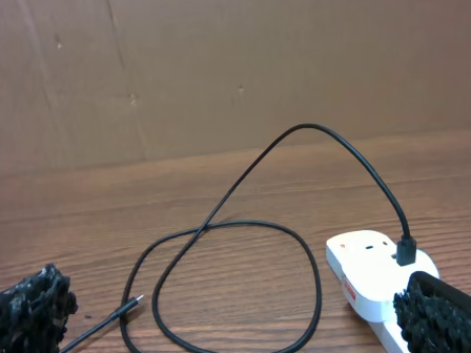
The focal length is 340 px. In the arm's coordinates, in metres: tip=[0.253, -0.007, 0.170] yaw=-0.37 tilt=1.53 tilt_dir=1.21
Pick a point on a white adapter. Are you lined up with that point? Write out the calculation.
White adapter: at (373, 277)
Going straight down, the gripper lands: below the image
Gap right in the image ~ 0.087 m
Gap up in the image ~ 0.123 m
Image right, in the arm's axes = (cos(yaw), sin(yaw)) = (cos(-0.37), sin(-0.37)) = (0.932, -0.362)
Image up, in the arm's axes = (-sin(yaw), cos(yaw)) = (0.362, 0.932)
Move = gap right * image right + gap up * image up = 0.087 * (0.932, -0.362) + 0.123 * (0.362, 0.932) = (0.126, 0.083) m
New position = tip + move = (0.253, -0.007) + (0.126, 0.083) = (0.379, 0.076) m
Length of the move = sqrt(0.126**2 + 0.083**2) = 0.151 m
Lined up (within 0.02 m)? 0.151 >= 0.02, so no
